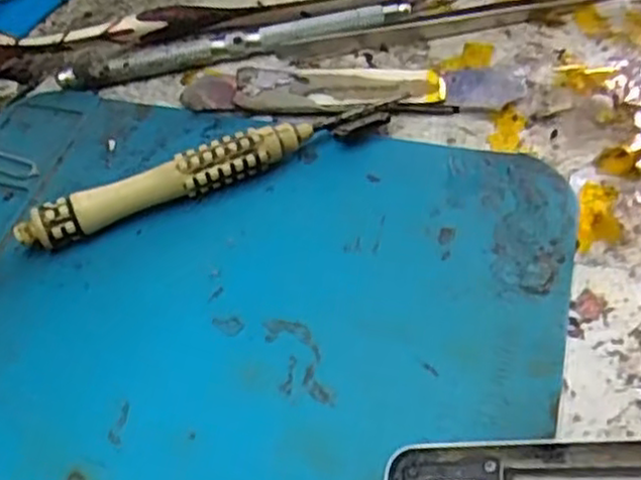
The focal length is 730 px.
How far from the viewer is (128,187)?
0.22 m

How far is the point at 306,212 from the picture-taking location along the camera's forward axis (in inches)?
8.76

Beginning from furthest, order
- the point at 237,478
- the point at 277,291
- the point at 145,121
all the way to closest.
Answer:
the point at 145,121, the point at 277,291, the point at 237,478

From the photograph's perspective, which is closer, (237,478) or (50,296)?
(237,478)

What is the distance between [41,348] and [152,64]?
118mm

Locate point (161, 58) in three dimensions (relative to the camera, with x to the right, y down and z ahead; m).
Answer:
(-0.058, -0.066, 0.266)

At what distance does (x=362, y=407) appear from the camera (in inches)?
7.09

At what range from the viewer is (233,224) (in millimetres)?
221

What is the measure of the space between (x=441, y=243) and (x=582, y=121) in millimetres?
68

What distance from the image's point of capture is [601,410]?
0.18 m

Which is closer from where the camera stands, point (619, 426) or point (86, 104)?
point (619, 426)

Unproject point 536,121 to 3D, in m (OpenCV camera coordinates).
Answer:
(0.070, -0.038, 0.238)

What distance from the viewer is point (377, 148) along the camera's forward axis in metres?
0.23

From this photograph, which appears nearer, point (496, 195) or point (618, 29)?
point (496, 195)

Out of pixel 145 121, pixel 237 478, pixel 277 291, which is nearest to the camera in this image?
pixel 237 478

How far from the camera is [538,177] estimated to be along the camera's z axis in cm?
22.0

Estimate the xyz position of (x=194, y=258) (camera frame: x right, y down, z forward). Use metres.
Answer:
(-0.037, 0.006, 0.214)

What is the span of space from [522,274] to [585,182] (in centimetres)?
4.2

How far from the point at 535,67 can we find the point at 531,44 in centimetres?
1.4

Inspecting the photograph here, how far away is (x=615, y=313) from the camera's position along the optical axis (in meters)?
0.19

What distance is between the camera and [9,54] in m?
0.27

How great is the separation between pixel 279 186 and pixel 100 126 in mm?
72
